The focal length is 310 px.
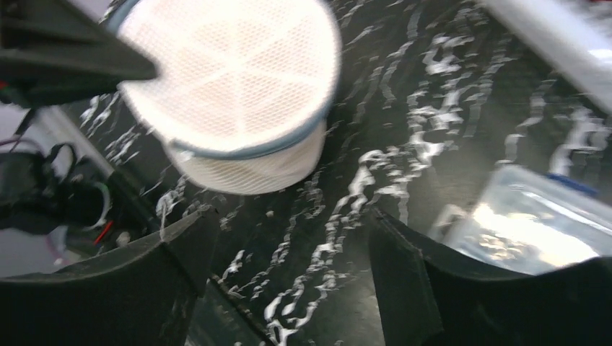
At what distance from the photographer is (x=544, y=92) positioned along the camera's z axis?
262mm

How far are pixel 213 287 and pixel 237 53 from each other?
0.842ft

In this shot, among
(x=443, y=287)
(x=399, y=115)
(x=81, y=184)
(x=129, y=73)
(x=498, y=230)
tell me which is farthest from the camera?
(x=81, y=184)

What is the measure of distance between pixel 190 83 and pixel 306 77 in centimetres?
8.0

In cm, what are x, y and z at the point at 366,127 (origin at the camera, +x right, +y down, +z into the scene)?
(6.1, -5.0, 31.8)

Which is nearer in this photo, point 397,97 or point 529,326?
point 529,326

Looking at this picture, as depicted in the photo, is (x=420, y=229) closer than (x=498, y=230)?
No

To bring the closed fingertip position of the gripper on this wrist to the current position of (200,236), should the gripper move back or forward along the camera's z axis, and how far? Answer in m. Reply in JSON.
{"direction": "back", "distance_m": 0.026}

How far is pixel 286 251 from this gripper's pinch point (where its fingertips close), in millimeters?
187

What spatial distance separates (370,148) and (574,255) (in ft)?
0.576

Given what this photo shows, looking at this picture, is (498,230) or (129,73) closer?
(129,73)

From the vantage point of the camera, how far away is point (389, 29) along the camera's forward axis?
330 millimetres

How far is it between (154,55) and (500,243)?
0.278 m

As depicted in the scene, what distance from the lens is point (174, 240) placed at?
0.098m

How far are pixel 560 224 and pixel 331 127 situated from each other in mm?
209

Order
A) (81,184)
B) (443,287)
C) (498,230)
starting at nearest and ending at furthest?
1. (443,287)
2. (498,230)
3. (81,184)

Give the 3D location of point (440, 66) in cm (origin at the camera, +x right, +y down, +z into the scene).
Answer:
(13.0, -10.6, 30.1)

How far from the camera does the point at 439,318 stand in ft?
0.228

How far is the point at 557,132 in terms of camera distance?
9.94 inches

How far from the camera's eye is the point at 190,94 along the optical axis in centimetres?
21.3

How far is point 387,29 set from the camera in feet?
1.087

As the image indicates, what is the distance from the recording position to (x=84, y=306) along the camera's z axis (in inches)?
2.28

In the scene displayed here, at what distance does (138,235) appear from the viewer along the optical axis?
41.1cm

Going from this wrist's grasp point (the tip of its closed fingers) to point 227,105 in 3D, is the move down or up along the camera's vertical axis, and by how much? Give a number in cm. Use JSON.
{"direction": "up", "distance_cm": 6.6}

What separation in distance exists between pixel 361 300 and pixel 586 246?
0.559ft

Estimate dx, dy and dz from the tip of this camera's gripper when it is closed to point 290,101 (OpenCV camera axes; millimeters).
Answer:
(-3, -69, 66)

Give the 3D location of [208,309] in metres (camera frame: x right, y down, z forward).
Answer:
(-0.110, 0.150, 0.350)
